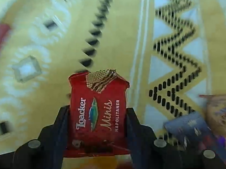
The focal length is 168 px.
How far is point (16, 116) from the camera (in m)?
0.209
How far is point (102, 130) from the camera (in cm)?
10.7
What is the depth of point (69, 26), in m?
0.285
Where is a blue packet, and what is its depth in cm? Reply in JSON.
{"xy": [193, 128], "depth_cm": 15.4}
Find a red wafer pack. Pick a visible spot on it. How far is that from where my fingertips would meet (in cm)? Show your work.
Where the fingertips would meet: at (98, 116), depth: about 12.9 cm
Red wafer pack: at (99, 109), depth: about 11.3 cm
Ahead = object depth - fingertip depth = 11.3 - 12.9 = -1.6 cm
Right of the fingertips: about 0.0 cm
Down from the fingertips: about -0.9 cm
Total distance = sqrt(ahead^2 + right^2 + down^2) = sqrt((-1.6)^2 + 0.0^2 + (-0.9)^2) = 1.8 cm
